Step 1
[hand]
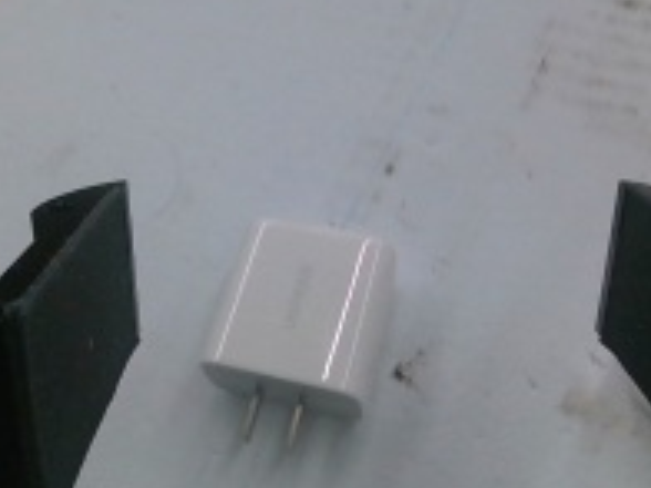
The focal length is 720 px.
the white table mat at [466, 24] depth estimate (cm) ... 28.9
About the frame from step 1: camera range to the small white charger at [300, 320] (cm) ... 20.2
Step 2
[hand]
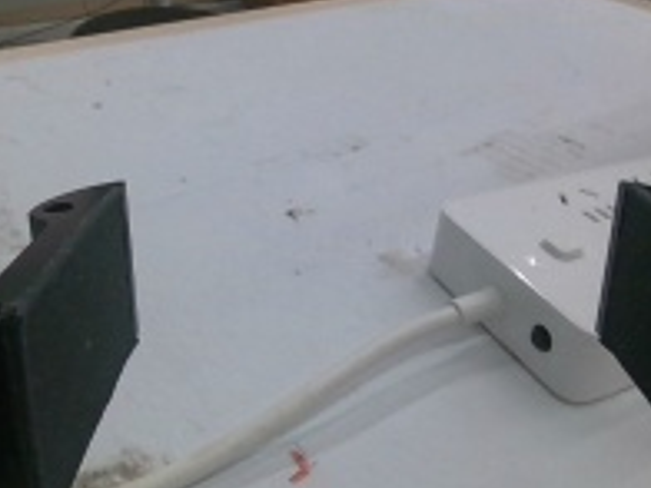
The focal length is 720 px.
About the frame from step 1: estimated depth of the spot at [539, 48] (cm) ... 28.0
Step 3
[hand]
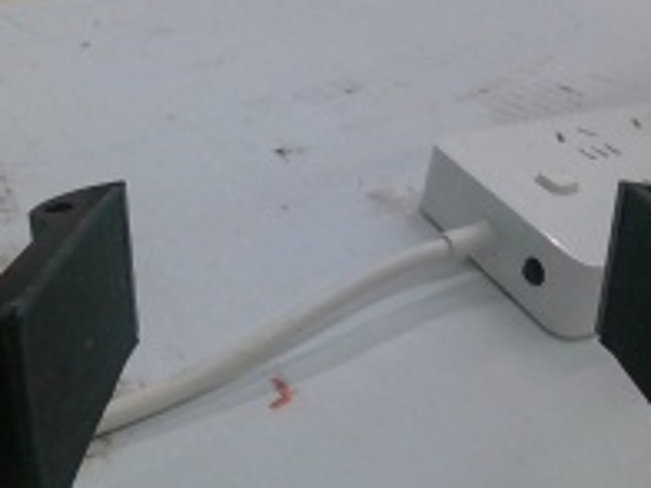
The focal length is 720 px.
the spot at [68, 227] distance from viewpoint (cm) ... 8.7
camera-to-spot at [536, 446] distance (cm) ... 19.6
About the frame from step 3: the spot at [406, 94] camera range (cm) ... 37.4
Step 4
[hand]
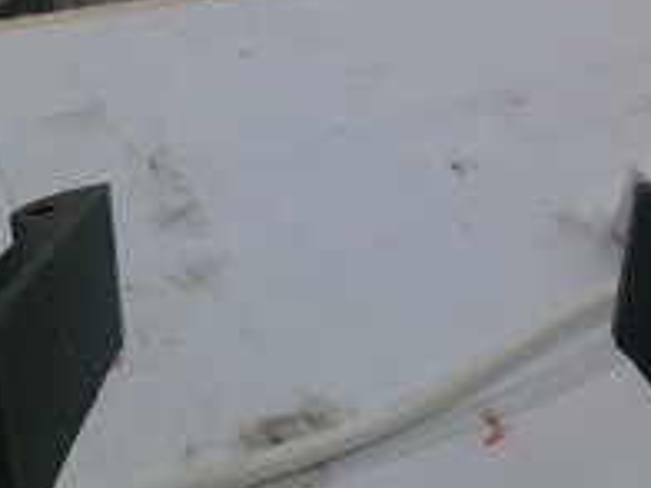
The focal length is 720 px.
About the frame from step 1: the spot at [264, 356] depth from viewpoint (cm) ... 19.7
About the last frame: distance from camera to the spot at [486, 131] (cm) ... 33.3
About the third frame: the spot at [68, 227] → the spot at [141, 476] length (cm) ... 10.7
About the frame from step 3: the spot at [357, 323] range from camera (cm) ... 22.8
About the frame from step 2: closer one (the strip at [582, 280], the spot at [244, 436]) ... spot at [244, 436]
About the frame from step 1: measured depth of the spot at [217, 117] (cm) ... 27.6
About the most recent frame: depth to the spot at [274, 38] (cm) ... 41.8
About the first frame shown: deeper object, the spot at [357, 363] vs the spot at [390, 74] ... spot at [390, 74]
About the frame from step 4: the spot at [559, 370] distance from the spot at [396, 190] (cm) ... 10.3
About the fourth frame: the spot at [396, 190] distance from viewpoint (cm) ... 29.0
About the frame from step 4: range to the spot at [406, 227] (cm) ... 27.0
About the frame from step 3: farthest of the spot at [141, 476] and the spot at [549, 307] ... spot at [549, 307]
